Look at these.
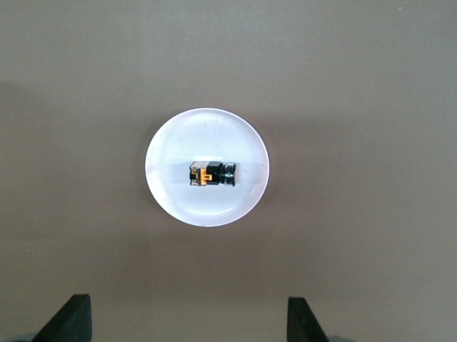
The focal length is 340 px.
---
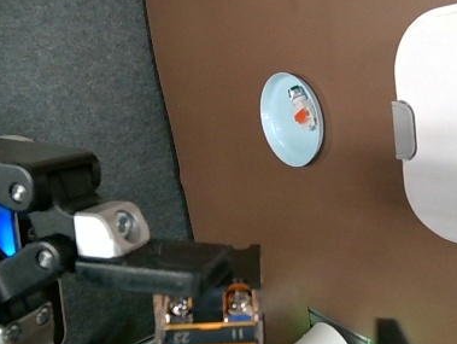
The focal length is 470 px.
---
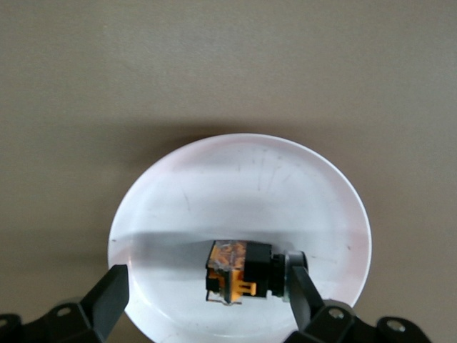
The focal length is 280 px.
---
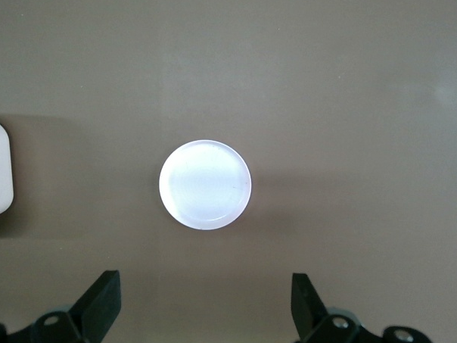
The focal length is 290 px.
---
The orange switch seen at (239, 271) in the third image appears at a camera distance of 17.7 centimeters.
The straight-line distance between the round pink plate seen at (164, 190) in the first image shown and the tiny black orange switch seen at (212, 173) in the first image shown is 9.3 centimeters.
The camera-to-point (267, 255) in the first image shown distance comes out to 56.5 centimeters.
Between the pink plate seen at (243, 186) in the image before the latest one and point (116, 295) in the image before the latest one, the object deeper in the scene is the pink plate seen at (243, 186) in the image before the latest one.
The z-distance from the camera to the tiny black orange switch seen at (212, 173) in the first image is 48.1 centimeters.
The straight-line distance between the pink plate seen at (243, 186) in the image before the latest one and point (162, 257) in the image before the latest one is 8.2 centimeters.
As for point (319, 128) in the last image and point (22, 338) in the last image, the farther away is point (319, 128) in the last image.
